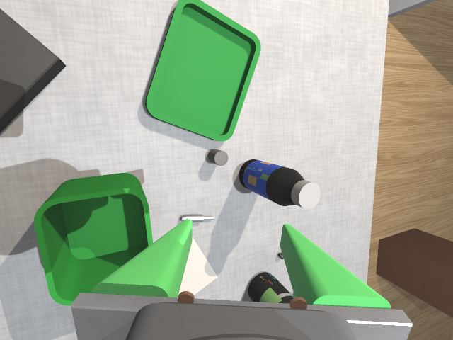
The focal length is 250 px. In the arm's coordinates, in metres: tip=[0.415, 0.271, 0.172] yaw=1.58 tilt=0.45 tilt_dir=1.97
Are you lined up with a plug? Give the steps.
Plug: pixel (195, 217)
Going straight down, the gripper lands at: (164, 167)
Gap right in the image ≈ 0.042 m
Gap up in the image ≈ -0.070 m
Image right, in the arm's axes = (cos(yaw), sin(yaw)) = (cos(1.58), sin(1.58)) = (-0.009, 1.000)
Image up, in the arm's axes = (-sin(yaw), cos(yaw)) = (-1.000, -0.009)
Move = gap right × image right + gap up × image up = 0.042 × (-0.009, 1.000) + (-0.070) × (-1.000, -0.009) = (0.070, 0.043) m
New position = tip + move = (0.415, 0.271) + (0.070, 0.043) = (0.485, 0.314) m
Length of the move = √(0.070² + 0.043²) = 0.082 m
Lined up (within 0.02 m)? 0.082 ≥ 0.02, so no
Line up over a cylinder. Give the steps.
Cylinder: pixel (217, 156)
Going straight down, the gripper lands at: (164, 167)
Gap right in the image ≈ 0.064 m
Gap up in the image ≈ 0.017 m
Image right, in the arm's axes = (cos(yaw), sin(yaw)) = (cos(1.58), sin(1.58)) = (-0.009, 1.000)
Image up, in the arm's axes = (-sin(yaw), cos(yaw)) = (-1.000, -0.009)
Move = gap right × image right + gap up × image up = 0.064 × (-0.009, 1.000) + 0.017 × (-1.000, -0.009) = (-0.018, 0.064) m
New position = tip + move = (0.415, 0.271) + (-0.018, 0.064) = (0.397, 0.335) m
Length of the move = √((-0.018)² + 0.064²) = 0.066 m
Already lined up (within 0.02 m)? 0.066 ≥ 0.02, so no
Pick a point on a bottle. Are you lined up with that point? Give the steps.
Bottle: pixel (279, 184)
Going straight down, the gripper lands at: (164, 167)
Gap right in the image ≈ 0.115 m
Gap up in the image ≈ -0.006 m
Image right, in the arm's axes = (cos(yaw), sin(yaw)) = (cos(1.58), sin(1.58)) = (-0.009, 1.000)
Image up, in the arm's axes = (-sin(yaw), cos(yaw)) = (-1.000, -0.009)
Move = gap right × image right + gap up × image up = 0.115 × (-0.009, 1.000) + (-0.006) × (-1.000, -0.009) = (0.005, 0.115) m
New position = tip + move = (0.415, 0.271) + (0.005, 0.115) = (0.420, 0.386) m
Length of the move = √(0.005² + 0.115²) = 0.115 m
Lined up (within 0.02 m)? 0.115 ≥ 0.02, so no
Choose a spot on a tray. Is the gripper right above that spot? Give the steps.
Tray: pixel (202, 71)
Going straight down, the gripper lands at: (164, 167)
Gap right in the image ≈ 0.048 m
Gap up in the image ≈ 0.127 m
Image right, in the arm's axes = (cos(yaw), sin(yaw)) = (cos(1.58), sin(1.58)) = (-0.009, 1.000)
Image up, in the arm's axes = (-sin(yaw), cos(yaw)) = (-1.000, -0.009)
Move = gap right × image right + gap up × image up = 0.048 × (-0.009, 1.000) + 0.127 × (-1.000, -0.009) = (-0.127, 0.047) m
New position = tip + move = (0.415, 0.271) + (-0.127, 0.047) = (0.288, 0.318) m
Length of the move = √((-0.127)² + 0.047²) = 0.135 m
Lined up (within 0.02 m)? 0.135 ≥ 0.02, so no
